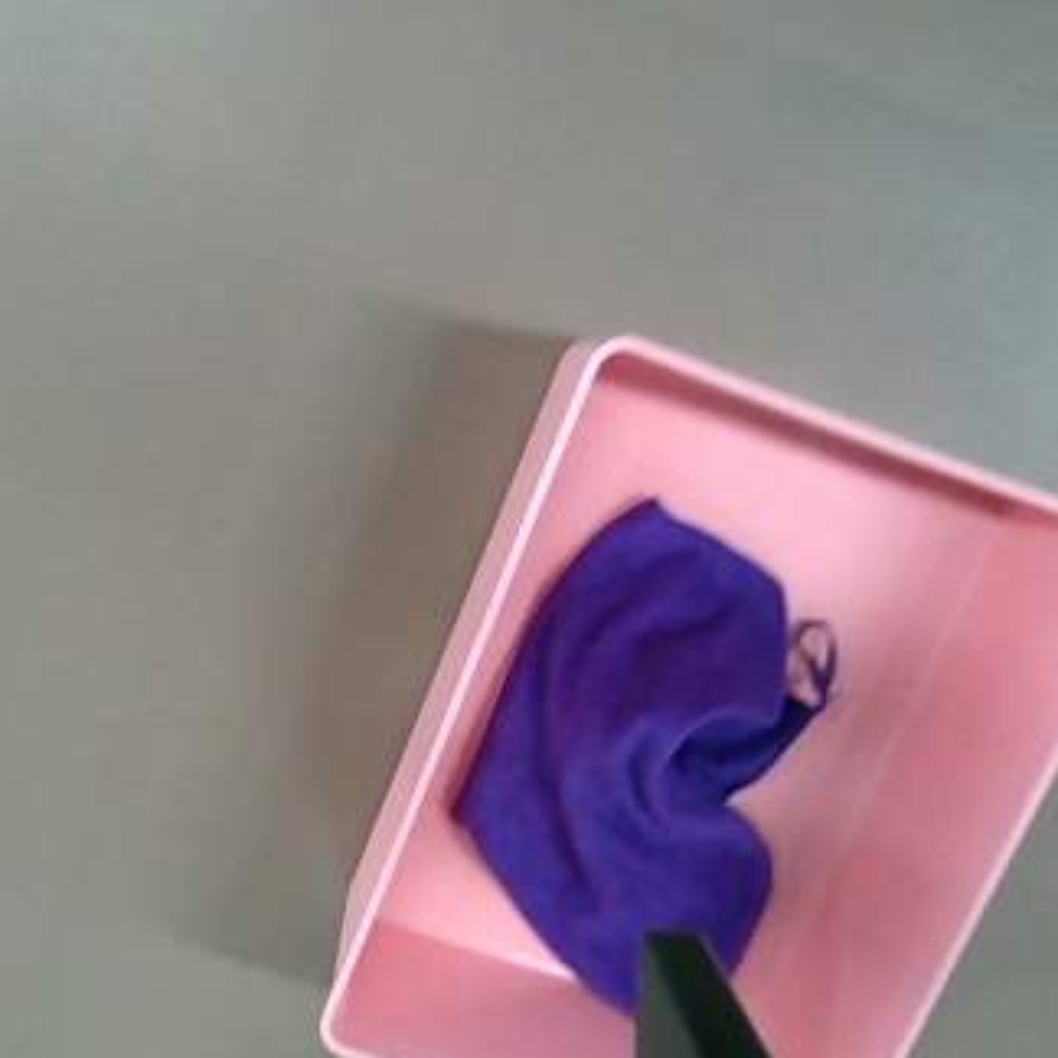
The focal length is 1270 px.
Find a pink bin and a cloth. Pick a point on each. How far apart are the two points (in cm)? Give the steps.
Pink bin: pixel (964, 693), depth ≈ 57.1 cm
Cloth: pixel (631, 726), depth ≈ 56.4 cm
Difference across the image ≈ 15.4 cm
Depth difference = 57.1 - 56.4 = 0.7 cm
Straight-line distance = √(difference across the image² + depth difference²) = √(15.4² + 0.7²) = 15.4 cm
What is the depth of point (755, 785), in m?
0.61
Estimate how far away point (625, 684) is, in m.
0.57
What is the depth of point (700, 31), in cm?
53.5
